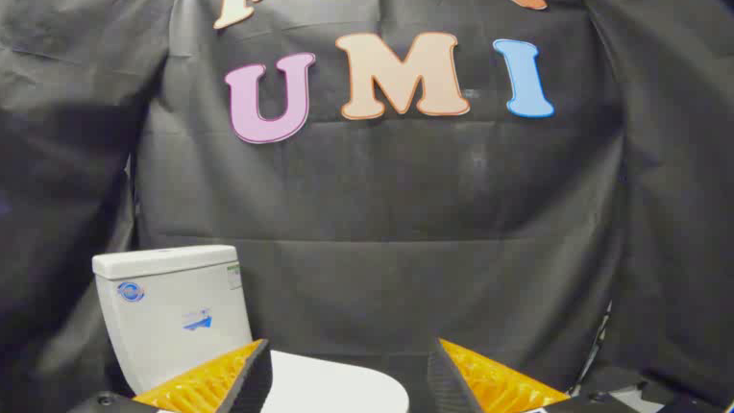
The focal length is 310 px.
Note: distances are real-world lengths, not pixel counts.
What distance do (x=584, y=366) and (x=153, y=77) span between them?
1855mm

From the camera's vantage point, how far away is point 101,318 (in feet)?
1.811

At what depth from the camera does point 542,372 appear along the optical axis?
2.447 ft

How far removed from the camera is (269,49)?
824 mm

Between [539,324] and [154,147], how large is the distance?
1.332m

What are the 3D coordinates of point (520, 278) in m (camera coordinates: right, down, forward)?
(0.415, 0.215, 0.758)

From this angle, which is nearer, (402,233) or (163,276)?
(163,276)

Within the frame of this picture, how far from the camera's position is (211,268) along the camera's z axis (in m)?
0.587

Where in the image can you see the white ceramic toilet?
(281, 387)

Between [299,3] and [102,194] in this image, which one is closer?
[102,194]

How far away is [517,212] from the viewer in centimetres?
75.3

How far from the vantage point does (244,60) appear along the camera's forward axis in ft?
2.770

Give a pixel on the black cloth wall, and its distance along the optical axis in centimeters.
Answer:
(409, 205), 78.2 centimeters

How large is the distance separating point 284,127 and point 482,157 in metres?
0.533

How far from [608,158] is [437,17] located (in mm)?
675

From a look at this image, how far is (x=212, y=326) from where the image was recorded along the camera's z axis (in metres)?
0.548

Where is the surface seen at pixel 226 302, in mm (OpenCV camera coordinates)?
(-302, 232, 599)

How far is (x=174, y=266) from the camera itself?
0.501 metres

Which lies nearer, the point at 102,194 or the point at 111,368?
the point at 111,368
